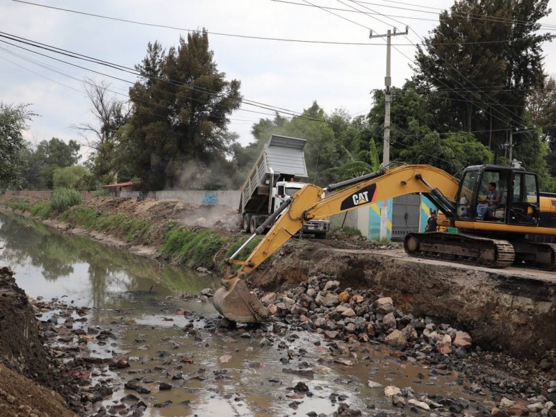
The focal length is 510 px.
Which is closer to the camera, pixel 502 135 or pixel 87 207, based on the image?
pixel 502 135

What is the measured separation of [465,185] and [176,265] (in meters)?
13.2

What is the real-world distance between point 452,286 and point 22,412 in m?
8.71

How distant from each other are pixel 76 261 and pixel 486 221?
700 inches

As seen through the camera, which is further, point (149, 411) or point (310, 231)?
point (310, 231)

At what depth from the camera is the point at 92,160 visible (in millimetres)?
72500

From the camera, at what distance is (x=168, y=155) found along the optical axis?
40.6 metres

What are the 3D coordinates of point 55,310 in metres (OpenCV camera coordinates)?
(-5.45, 2.50, 12.49)

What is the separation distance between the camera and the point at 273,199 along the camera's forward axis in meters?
20.8

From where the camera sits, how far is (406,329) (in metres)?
10.6

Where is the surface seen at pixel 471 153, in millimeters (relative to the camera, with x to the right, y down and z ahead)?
(10519, -2965, 27672)

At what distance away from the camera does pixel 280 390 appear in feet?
25.4

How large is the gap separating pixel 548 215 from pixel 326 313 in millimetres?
5775

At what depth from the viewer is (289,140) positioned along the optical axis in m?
21.8

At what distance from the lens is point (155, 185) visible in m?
43.6

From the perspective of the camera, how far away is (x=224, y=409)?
6.94 meters

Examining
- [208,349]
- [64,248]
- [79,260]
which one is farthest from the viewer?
[64,248]

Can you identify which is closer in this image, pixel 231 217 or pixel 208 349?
pixel 208 349

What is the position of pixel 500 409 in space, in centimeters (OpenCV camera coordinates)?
(319, 287, 729)

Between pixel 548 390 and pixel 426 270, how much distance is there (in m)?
4.06

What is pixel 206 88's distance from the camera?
1580 inches

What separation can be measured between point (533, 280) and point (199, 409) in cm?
653

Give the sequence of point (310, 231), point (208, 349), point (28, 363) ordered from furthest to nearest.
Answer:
point (310, 231), point (208, 349), point (28, 363)
